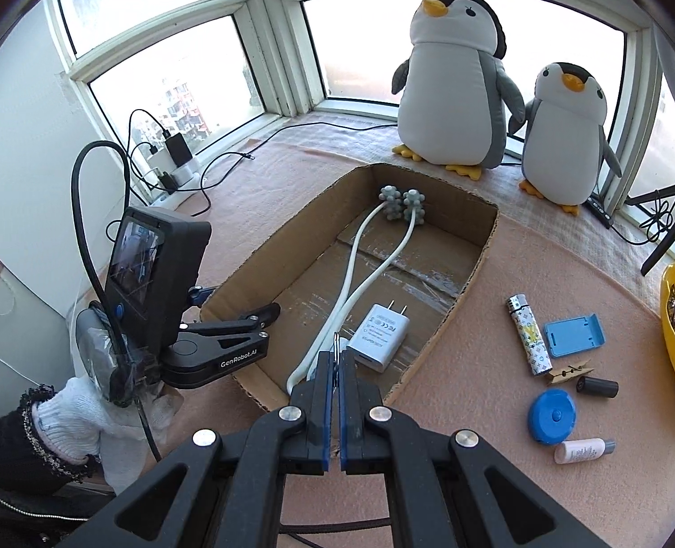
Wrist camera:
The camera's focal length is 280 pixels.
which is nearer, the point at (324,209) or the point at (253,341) point at (253,341)
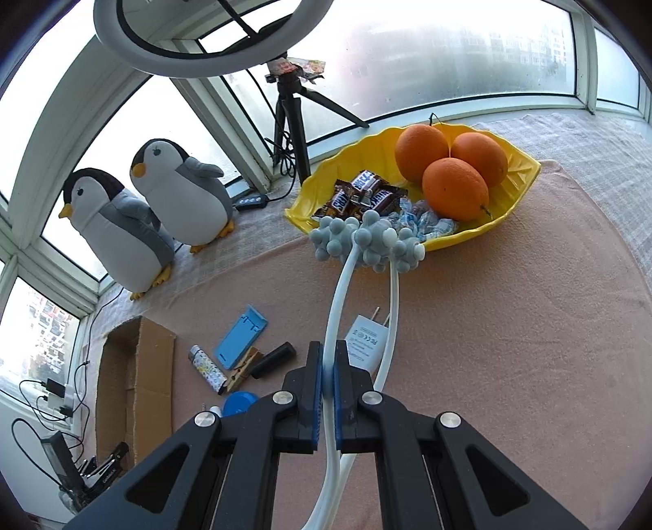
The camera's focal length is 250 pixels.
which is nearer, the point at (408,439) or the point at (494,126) point at (408,439)
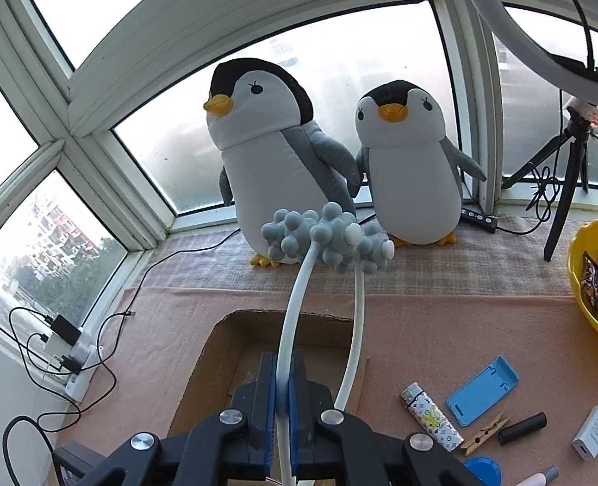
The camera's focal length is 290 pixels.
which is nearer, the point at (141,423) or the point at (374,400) point at (374,400)
